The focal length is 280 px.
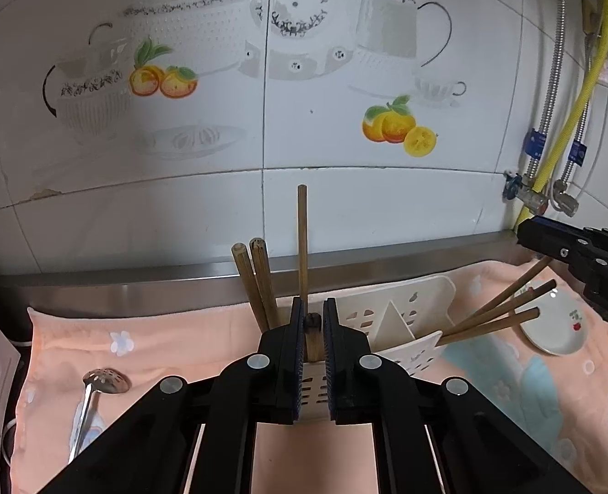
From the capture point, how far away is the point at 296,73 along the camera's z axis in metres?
0.22

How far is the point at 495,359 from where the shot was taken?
1.095 feet

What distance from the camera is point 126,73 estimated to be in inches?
7.01

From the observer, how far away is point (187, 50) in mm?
183

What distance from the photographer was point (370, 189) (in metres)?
0.31

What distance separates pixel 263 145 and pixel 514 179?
1.235 ft

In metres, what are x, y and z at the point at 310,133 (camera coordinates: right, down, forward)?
(0.006, -0.110, 0.258)

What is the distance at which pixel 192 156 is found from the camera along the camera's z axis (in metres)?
0.24

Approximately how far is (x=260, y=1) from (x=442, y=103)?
0.22 meters

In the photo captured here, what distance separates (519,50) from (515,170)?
0.20m

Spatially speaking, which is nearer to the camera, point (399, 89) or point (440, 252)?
point (399, 89)

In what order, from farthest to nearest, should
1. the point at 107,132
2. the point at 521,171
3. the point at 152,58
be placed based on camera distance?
the point at 521,171
the point at 107,132
the point at 152,58

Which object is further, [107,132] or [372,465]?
[372,465]

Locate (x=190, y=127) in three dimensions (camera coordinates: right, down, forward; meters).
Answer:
(-0.105, -0.108, 0.227)

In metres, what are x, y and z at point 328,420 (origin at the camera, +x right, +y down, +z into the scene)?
(0.026, 0.199, 0.278)

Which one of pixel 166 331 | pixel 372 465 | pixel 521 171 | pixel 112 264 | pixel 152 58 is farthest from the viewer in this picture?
pixel 521 171

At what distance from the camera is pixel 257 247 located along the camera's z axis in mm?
127

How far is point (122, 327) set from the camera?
0.997 feet

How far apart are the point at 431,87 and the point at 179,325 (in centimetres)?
40.3

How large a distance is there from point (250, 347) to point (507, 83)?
0.48 m

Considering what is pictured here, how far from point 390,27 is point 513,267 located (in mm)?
455

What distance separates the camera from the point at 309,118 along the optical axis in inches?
9.77

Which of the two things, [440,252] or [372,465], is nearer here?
[372,465]
